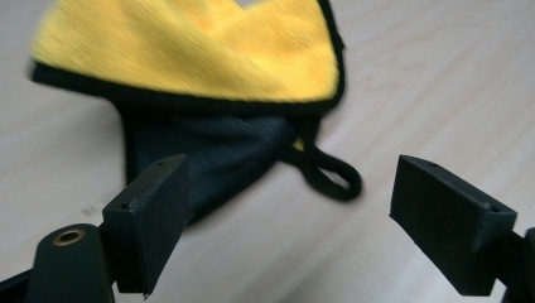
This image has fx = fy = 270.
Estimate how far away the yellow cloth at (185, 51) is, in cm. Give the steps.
Actual size ~ 18.1 cm
Opposite edges: (33, 51), (335, 51)
Size in pixels = 335 - 33 = 302 px
Distance = focal length * actual size / size in pixels = 270 * 18.1 / 302 = 16.2 cm
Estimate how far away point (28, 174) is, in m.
0.175
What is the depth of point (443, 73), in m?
0.228
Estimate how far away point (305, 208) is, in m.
0.162
